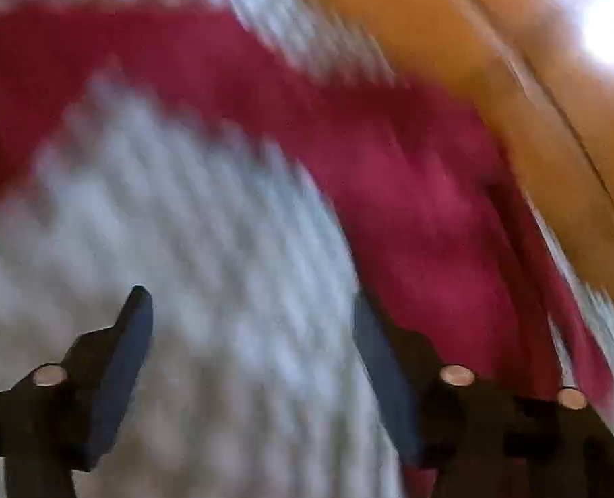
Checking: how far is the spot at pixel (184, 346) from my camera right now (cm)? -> Looks like 18 cm.
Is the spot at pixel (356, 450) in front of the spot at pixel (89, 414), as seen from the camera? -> No
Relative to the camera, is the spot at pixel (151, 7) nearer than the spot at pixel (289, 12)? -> Yes
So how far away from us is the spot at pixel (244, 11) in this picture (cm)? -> Roughly 30 cm from the viewpoint.
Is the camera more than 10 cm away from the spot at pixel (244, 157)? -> Yes
